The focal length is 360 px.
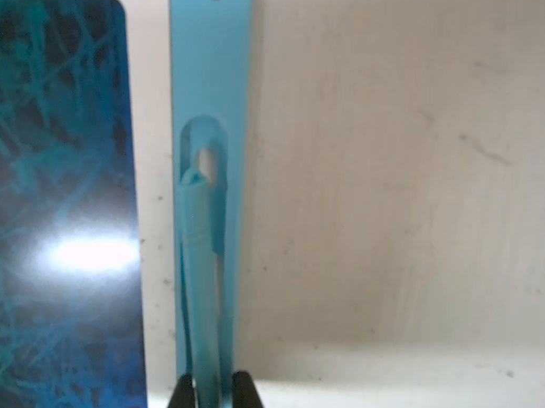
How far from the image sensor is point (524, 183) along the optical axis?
0.093 metres

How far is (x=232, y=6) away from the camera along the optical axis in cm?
7.0

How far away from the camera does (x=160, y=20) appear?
6.9cm

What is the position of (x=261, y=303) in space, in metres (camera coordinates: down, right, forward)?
(0.024, -0.004, 0.094)

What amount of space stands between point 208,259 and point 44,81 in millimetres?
52

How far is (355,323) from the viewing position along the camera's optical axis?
0.328 ft

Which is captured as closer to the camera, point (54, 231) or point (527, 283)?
point (54, 231)

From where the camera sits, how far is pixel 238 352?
0.098 metres

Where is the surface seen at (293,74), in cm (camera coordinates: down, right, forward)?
(-2.6, 0.4, 7.7)

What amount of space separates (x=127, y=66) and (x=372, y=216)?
0.211ft

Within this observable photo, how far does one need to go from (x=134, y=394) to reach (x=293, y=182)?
0.071 m

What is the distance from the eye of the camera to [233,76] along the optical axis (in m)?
0.074

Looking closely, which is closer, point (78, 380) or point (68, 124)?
point (68, 124)

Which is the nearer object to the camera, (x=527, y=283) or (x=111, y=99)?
(x=111, y=99)

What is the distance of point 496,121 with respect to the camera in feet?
0.287

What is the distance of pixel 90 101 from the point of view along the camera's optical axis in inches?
2.77

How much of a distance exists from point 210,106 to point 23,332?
7.5 centimetres

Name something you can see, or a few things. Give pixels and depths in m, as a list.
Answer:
- slim blue plastic stylus (200, 268): 0.083 m
- blue-framed writing tablet (224, 49): 0.072 m
